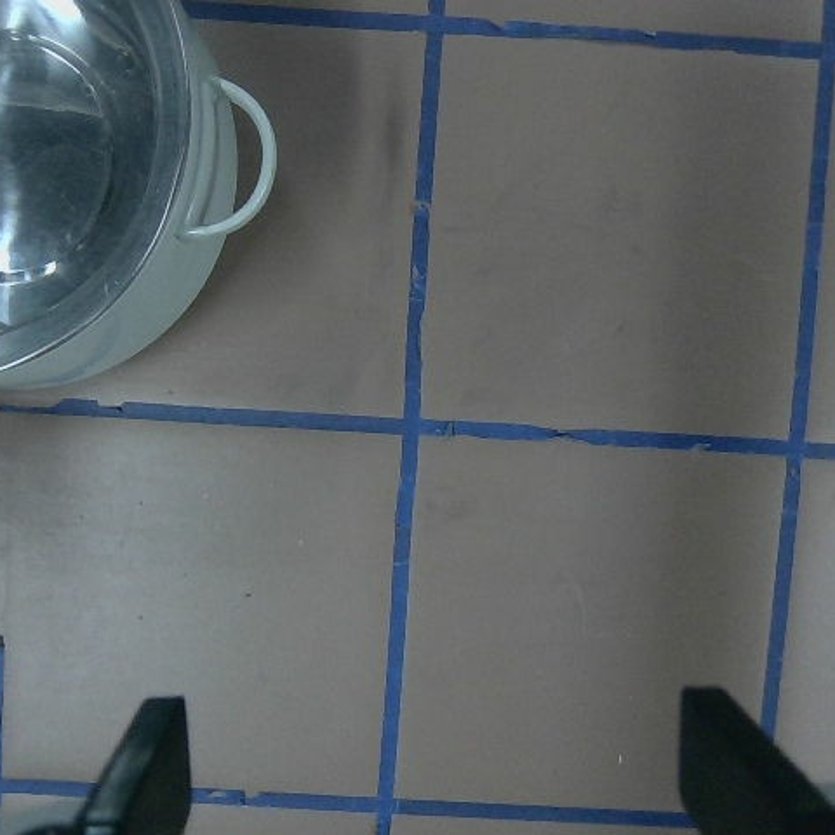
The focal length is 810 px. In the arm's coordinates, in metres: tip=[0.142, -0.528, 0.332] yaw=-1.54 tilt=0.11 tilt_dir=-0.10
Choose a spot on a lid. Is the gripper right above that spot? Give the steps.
Lid: pixel (0, 143)
Spot straight below the gripper: (383, 511)
Error right in the picture ≈ -0.186 m
Error up in the picture ≈ 0.196 m
Picture right, in the arm's axes = (cos(yaw), sin(yaw)) = (cos(-1.54), sin(-1.54)) = (0.031, -1.000)
Picture up, in the arm's axes = (-sin(yaw), cos(yaw)) = (1.000, 0.031)
Move = error right × picture right + error up × picture up = -0.186 × (0.031, -1.000) + 0.196 × (1.000, 0.031) = (0.190, 0.192) m
Target = tip + move = (0.142, -0.528) + (0.190, 0.192) = (0.332, -0.336) m
Length of the move = √(0.190² + 0.192²) = 0.270 m
Lined up (within 0.02 m)? 0.270 ≥ 0.02, so no
